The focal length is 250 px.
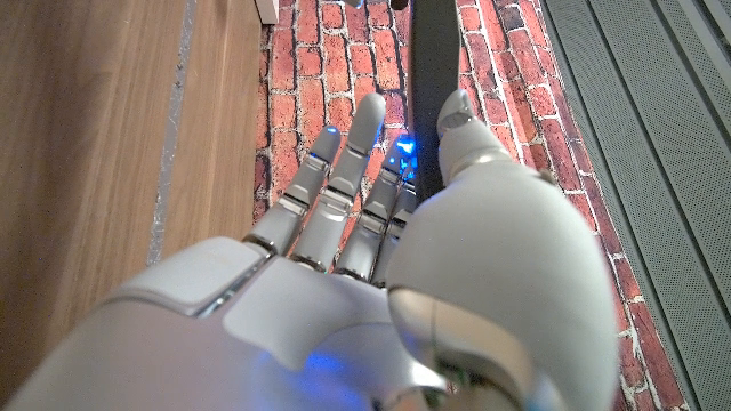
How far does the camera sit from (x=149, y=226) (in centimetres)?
25.3

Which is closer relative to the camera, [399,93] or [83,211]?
[83,211]

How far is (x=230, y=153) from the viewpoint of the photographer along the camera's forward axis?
44.6 centimetres

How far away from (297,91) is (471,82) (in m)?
0.451

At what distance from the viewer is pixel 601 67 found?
1216 mm

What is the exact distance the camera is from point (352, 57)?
2.167 feet

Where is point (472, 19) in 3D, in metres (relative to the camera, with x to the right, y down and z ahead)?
(0.295, -0.520, 0.733)

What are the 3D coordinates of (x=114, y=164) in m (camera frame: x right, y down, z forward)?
(-0.220, -0.039, 0.219)

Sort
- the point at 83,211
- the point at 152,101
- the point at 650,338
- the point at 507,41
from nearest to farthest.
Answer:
the point at 83,211, the point at 152,101, the point at 650,338, the point at 507,41

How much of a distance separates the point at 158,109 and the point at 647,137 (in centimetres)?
160.1

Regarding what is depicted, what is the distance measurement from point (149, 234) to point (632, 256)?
162.1cm

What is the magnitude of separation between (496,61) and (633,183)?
94.9cm

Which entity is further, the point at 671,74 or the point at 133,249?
the point at 671,74

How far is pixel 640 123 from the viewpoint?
1080 mm

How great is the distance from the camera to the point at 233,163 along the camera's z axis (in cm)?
45.7

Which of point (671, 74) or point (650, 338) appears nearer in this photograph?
point (650, 338)

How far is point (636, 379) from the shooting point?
49.7 centimetres

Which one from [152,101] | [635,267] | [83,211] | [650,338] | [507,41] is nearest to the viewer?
[83,211]

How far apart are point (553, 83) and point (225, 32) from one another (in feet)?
2.591

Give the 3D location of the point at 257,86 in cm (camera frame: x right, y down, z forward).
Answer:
(-27.2, -28.7, 61.3)

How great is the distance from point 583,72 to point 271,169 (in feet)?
5.296

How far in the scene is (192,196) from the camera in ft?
1.075

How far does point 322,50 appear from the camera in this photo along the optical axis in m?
0.661
